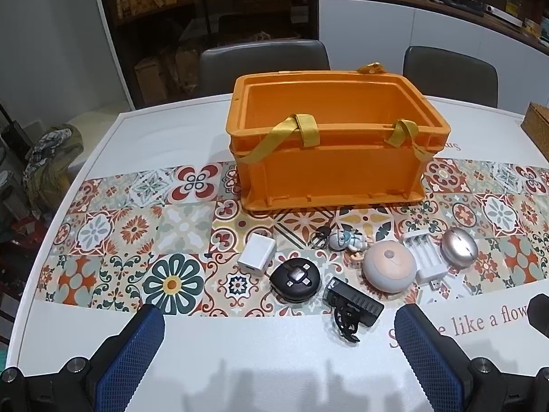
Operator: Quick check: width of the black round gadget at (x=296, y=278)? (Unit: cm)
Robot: 5.6
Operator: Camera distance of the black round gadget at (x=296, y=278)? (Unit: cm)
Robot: 32.7
